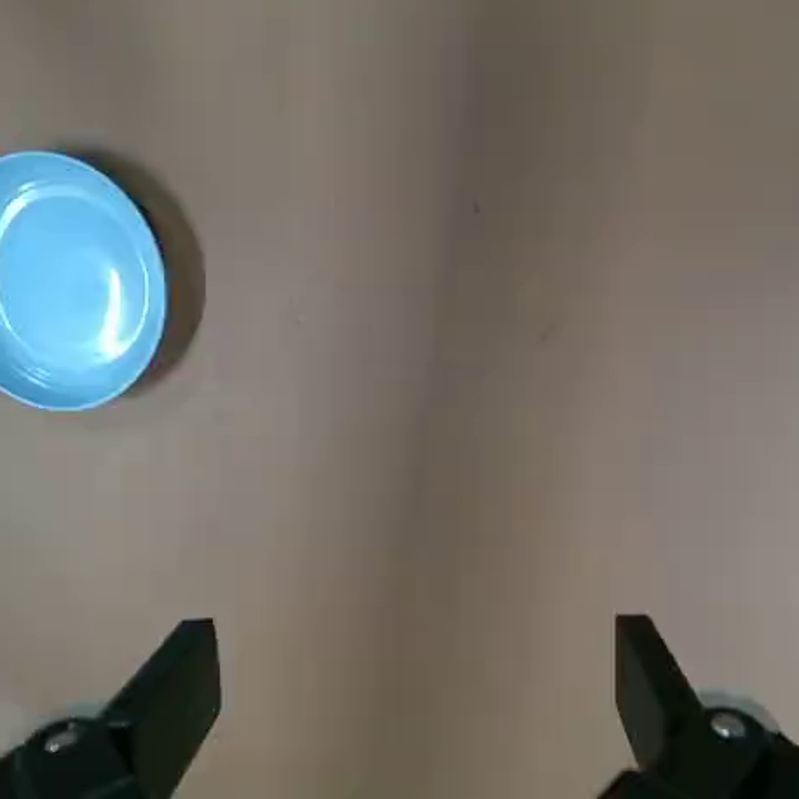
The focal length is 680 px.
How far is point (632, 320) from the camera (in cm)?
47.7
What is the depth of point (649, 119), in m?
0.451
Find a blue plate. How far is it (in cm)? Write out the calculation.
Location: (51, 283)
Opposite edges: (50, 154), (50, 409)
Size in the image = 409 − 154 = 255 px
True size ≈ 19.8 cm
Distance from the camera = focal length × true size ÷ size in the image = 680 × 19.8 ÷ 255 = 52.8 cm
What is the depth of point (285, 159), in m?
0.495
